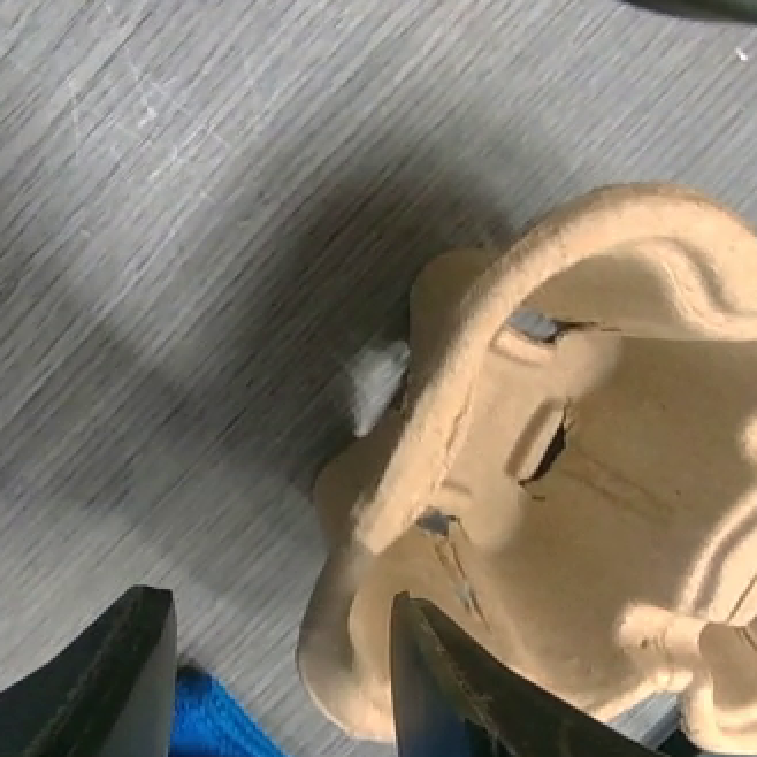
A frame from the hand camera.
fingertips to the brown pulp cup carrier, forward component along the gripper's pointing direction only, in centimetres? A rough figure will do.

4 centimetres.

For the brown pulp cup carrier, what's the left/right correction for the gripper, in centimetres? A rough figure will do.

Right by 8 centimetres.

